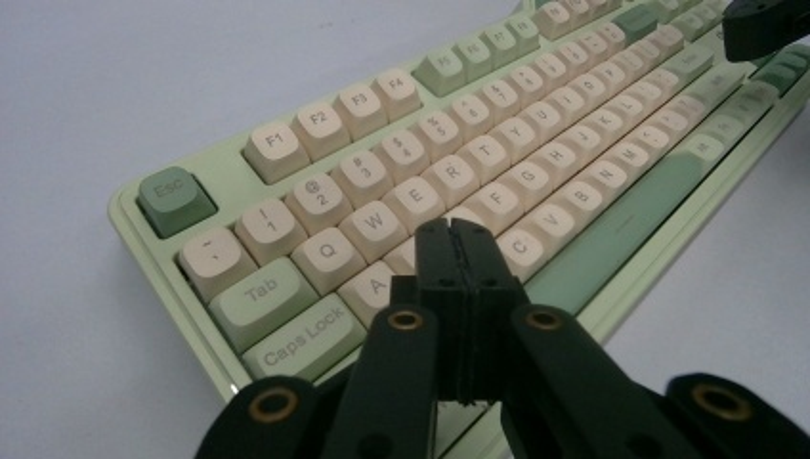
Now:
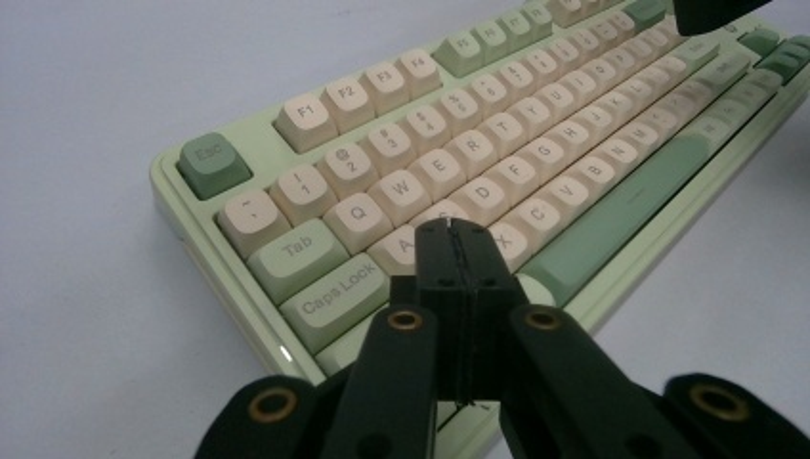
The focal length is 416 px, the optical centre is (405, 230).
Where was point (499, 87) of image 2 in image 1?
[481, 107]
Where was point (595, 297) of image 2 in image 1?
hidden
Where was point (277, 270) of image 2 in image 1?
[238, 318]
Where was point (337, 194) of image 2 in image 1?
[306, 229]
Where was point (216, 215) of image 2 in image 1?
[177, 255]
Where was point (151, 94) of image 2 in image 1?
[122, 117]
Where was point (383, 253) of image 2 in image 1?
[353, 294]
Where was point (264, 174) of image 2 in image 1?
[230, 209]
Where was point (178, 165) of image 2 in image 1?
[138, 201]
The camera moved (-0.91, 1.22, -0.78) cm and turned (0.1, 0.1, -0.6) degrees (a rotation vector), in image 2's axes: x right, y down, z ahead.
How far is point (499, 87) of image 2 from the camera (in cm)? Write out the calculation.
Same point in image 1: (481, 107)
Lens distortion: small
Without the rotation = (481, 107) rotated by (-0.1, -0.1, 0.6) degrees = (481, 109)
Disparity in y = 109 - 87 = 22 px
Pixels from centre = 109 - 230 = -121 px
Depth = (focal length * move down - pixels from centre * move ahead) / disparity = (416 * 1.22 - (-121) * (-0.78)) / 22 = (507.52 - 94.38) / 22 = 413.14 / 22 = 18.8 cm
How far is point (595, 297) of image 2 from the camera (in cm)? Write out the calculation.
Same point in image 1: hidden, so can't triangulate
Depth by eye ~ 13.9 cm
